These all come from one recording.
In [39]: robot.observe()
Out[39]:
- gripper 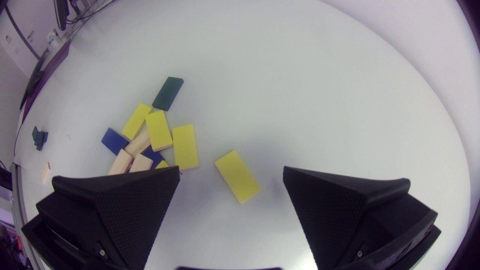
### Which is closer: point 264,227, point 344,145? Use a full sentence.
When point 264,227 and point 344,145 are compared by distance to the camera, the closer is point 264,227.

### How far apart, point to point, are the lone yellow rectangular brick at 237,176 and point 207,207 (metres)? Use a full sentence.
Going straight from the lone yellow rectangular brick at 237,176 to point 207,207 covers 0.036 metres.

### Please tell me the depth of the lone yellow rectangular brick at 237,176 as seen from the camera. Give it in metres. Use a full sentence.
The lone yellow rectangular brick at 237,176 has a depth from the camera of 0.137 metres.

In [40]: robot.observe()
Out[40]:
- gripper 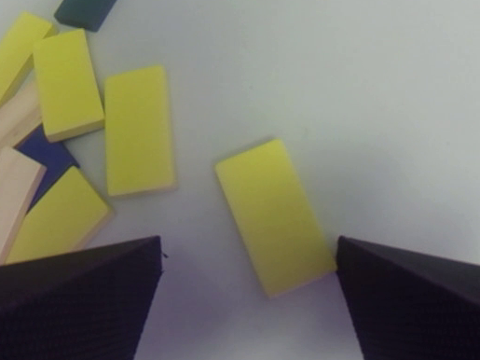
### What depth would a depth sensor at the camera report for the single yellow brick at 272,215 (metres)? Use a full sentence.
The z-distance from the camera to the single yellow brick at 272,215 is 0.119 metres.

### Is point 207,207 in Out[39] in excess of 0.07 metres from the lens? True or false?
true

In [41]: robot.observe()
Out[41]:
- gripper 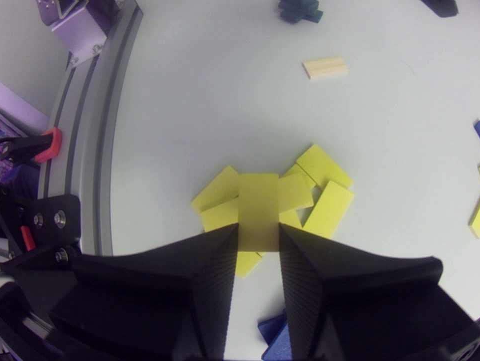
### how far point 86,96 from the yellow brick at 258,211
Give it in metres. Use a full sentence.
A straight line from point 86,96 to the yellow brick at 258,211 would be 0.193 metres long.

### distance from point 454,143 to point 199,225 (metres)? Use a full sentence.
A string stretched from point 454,143 to point 199,225 would measure 0.249 metres.

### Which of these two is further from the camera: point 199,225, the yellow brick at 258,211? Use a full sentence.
In this photo, of point 199,225 and the yellow brick at 258,211, the more distant one is point 199,225.

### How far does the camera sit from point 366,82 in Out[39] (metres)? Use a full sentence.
In camera coordinates, point 366,82 in Out[39] has a depth of 0.172 metres.

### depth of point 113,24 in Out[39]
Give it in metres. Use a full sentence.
Point 113,24 in Out[39] appears at a camera distance of 0.320 metres.

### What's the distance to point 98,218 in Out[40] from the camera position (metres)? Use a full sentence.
The distance between the lens and point 98,218 in Out[40] is 0.125 metres.

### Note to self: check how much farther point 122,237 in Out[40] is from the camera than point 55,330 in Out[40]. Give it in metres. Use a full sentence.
The difference in camera distance, point 122,237 in Out[40] minus point 55,330 in Out[40], is 0.059 metres.

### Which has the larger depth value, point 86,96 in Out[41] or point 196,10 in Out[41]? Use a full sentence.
Checking point 86,96 in Out[41] against point 196,10 in Out[41], the farther from the camera turns out to be point 196,10 in Out[41].

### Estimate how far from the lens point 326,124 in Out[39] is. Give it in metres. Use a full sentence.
From the lens, point 326,124 in Out[39] is about 0.154 metres away.

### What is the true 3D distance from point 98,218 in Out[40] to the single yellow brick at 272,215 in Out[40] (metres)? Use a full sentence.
Between point 98,218 in Out[40] and the single yellow brick at 272,215 in Out[40], the distance is 0.052 metres.

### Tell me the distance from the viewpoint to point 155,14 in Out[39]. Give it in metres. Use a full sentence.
Point 155,14 in Out[39] sits 0.290 metres from the camera.

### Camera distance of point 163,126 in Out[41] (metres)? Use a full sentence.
Point 163,126 in Out[41] has a depth from the camera of 0.194 metres.

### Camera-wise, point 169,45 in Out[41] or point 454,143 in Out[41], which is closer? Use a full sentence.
In the depth comparison of point 169,45 in Out[41] and point 454,143 in Out[41], the closer one is point 454,143 in Out[41].

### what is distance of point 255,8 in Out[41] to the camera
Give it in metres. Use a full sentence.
Measured from the camera, point 255,8 in Out[41] is 0.219 metres away.

